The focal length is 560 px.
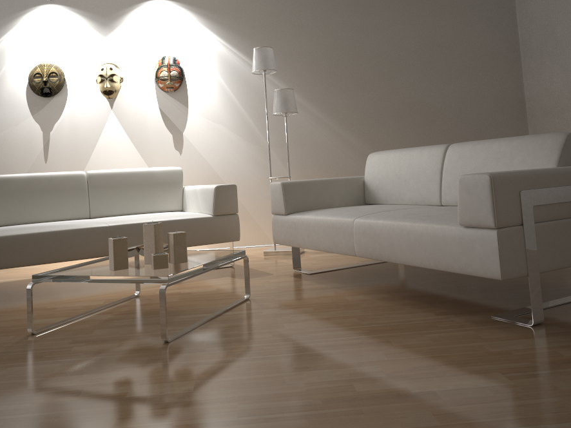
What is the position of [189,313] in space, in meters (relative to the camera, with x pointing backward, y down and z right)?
(-2.74, 0.46, -0.45)

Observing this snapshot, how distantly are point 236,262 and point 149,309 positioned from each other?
1447mm

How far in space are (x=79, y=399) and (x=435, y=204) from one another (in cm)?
215

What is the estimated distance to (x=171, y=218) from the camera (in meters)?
3.72

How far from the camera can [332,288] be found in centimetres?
312

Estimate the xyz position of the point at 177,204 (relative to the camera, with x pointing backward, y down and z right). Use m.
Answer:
(-4.34, -0.07, -0.83)

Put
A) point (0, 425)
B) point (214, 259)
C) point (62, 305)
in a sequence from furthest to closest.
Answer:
point (62, 305), point (214, 259), point (0, 425)

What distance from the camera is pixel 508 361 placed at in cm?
186

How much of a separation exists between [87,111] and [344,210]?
283cm

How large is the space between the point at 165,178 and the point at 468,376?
3.05 metres

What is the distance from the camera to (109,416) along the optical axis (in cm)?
161

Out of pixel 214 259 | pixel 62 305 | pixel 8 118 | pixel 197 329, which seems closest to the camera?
pixel 197 329

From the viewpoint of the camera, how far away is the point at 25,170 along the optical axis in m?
4.92

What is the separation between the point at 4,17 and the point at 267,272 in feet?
11.1

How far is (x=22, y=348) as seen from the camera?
91.3 inches

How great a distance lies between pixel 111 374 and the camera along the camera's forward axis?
195cm

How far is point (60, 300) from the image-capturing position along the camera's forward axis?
127 inches

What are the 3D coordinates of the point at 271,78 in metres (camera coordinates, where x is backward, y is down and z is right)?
(-5.03, -1.22, -0.13)

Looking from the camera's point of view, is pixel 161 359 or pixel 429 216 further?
pixel 429 216

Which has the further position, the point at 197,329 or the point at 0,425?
the point at 197,329

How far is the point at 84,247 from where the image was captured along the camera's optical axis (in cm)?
343

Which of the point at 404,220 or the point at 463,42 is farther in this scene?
the point at 463,42

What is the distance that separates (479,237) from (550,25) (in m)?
3.34
